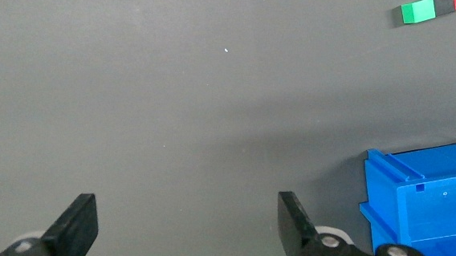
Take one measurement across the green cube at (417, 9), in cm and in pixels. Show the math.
Physical size ≈ 3.6 cm
Edge pixels: (415, 1), (420, 21)
Size in pixels = √((420 − 415)² + (21 − 1)²) = 21 px
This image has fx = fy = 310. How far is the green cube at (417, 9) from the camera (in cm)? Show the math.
Distance from the camera = focal length × physical size ÷ size in pixels = 310 × 3.6 ÷ 21 = 53.1 cm
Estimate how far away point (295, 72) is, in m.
0.59
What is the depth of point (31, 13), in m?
0.57
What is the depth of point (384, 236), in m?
0.56
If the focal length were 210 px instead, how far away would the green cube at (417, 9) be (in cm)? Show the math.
Distance from the camera = focal length × physical size ÷ size in pixels = 210 × 3.6 ÷ 21 = 36.0 cm
